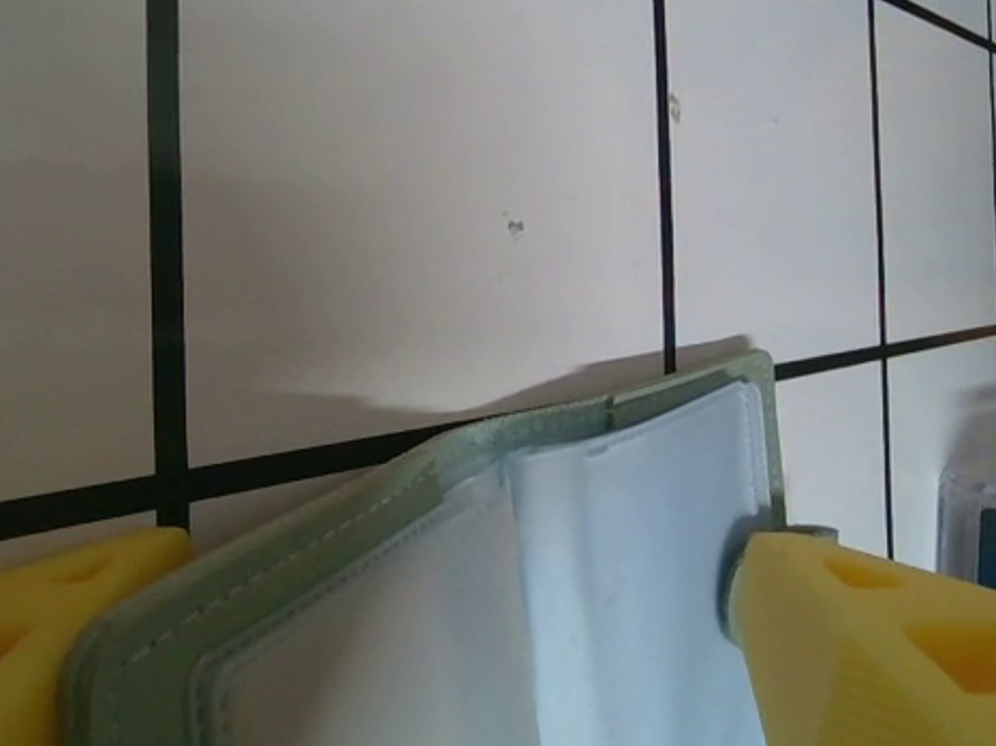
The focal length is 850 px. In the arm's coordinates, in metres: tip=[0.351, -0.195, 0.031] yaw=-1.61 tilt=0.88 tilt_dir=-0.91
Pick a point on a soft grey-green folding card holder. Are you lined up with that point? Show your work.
Soft grey-green folding card holder: pixel (494, 601)
Going straight down, the gripper lands at: (403, 550)
Gap right in the picture ≈ 0.018 m
Gap up in the picture ≈ -0.010 m
Picture right, in the arm's axes = (cos(yaw), sin(yaw)) = (cos(-1.61), sin(-1.61)) = (-0.039, -0.999)
Picture up, in the arm's axes = (-sin(yaw), cos(yaw)) = (0.999, -0.039)
Move = gap right × picture right + gap up × picture up = 0.018 × (-0.039, -0.999) + (-0.010) × (0.999, -0.039) = (-0.011, -0.018) m
Goal = tip + move = (0.351, -0.195) + (-0.011, -0.018) = (0.340, -0.213) m
Length of the move = √((-0.011)² + (-0.018)²) = 0.021 m
Lined up (within 0.02 m)? 0.021 ≥ 0.02, so no
